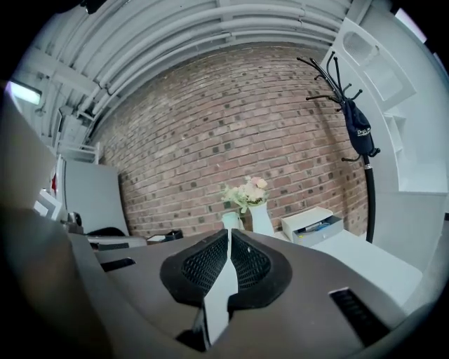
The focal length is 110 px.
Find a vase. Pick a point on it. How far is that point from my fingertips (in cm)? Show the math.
Where the fingertips would meet: at (220, 228), depth ~ 10.7 cm
Vase: at (262, 226), depth ~ 40.4 cm
Ahead = object depth - fingertip depth = 40.4 - 10.7 = 29.7 cm
Right of the fingertips ~ 15.3 cm
Down from the fingertips ~ 14.2 cm
Straight-line distance = sqrt(ahead**2 + right**2 + down**2) = sqrt(29.7**2 + 15.3**2 + 14.2**2) = 36.3 cm
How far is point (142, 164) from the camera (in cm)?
75.4
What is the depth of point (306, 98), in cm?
52.2
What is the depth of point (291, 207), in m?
0.58
